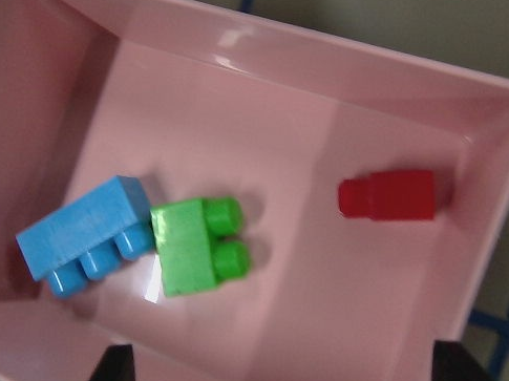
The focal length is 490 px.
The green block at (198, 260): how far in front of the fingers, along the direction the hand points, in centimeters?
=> 16.4
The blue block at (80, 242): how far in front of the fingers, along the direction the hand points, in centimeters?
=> 19.0
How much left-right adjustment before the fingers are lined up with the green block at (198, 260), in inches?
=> left by 1.7
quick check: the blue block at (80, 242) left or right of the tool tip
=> left
